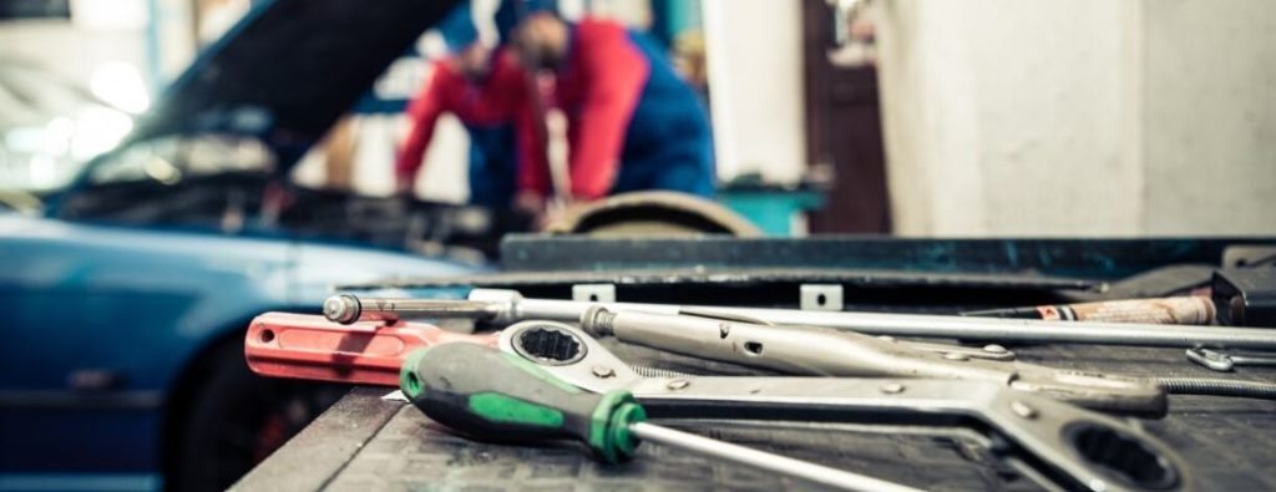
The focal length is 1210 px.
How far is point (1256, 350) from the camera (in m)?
0.558
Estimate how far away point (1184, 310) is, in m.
0.616
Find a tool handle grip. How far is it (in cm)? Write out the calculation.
Location: (515, 399)
Opposite edges: (403, 371), (634, 437)
Span in pixels = √((634 - 403)² + (437 - 371)²) = 240 px
True span ≈ 9.1 cm
Depth = focal length × true span / span in pixels = 1210 × 9.1 / 240 = 45.9 cm
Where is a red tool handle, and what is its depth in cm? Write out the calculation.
Location: (338, 348)
Opposite edges: (244, 348), (494, 345)
Span in pixels = √((494 - 244)² + (348 - 345)²) = 250 px
True span ≈ 10.9 cm
Depth = focal length × true span / span in pixels = 1210 × 10.9 / 250 = 52.8 cm
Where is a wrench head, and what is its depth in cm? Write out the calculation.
Location: (568, 356)
Opposite edges: (502, 330), (636, 383)
Span in pixels = √((636 - 502)² + (383 - 330)²) = 144 px
True span ≈ 6.1 cm
Depth = focal length × true span / span in pixels = 1210 × 6.1 / 144 = 51.3 cm
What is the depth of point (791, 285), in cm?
66.3
